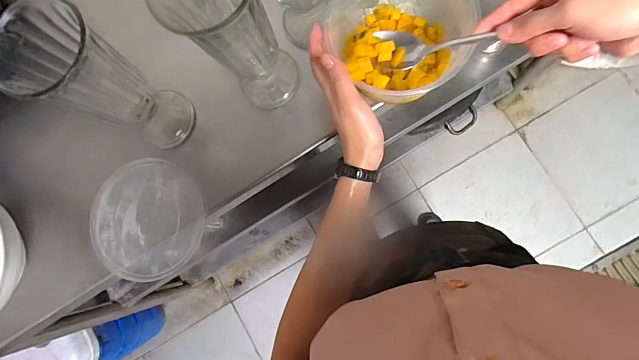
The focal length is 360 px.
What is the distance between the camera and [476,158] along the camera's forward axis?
1279mm

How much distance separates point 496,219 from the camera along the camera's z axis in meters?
1.237

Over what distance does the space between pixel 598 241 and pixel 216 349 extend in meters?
1.408

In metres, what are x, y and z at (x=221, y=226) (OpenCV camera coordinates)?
(-0.231, 0.110, 0.857)

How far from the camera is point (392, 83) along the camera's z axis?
0.394m

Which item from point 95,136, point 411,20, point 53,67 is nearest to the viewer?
point 53,67

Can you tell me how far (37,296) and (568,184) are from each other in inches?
56.58

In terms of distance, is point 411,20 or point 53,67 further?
point 411,20

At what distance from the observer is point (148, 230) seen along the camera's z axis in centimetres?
45.0

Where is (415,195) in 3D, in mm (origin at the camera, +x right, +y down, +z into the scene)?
(345, 55, 1272)

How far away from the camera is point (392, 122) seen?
0.817 m

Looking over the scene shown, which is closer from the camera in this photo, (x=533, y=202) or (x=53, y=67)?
(x=53, y=67)

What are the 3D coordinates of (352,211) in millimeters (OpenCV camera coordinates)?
(33, 31, 348)

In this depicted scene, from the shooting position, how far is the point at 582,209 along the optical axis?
120.5 cm

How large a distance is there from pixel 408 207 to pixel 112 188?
0.989 metres

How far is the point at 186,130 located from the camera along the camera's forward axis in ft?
1.507

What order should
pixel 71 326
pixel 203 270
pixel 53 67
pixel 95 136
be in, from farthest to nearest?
pixel 203 270 > pixel 71 326 > pixel 95 136 > pixel 53 67

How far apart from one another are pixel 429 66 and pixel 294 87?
163mm

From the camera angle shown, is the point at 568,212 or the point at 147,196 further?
the point at 568,212

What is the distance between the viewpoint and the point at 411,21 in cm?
41.6

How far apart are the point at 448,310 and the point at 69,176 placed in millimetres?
553

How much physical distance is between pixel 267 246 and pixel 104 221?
0.903 metres

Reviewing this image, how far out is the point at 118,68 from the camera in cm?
34.8
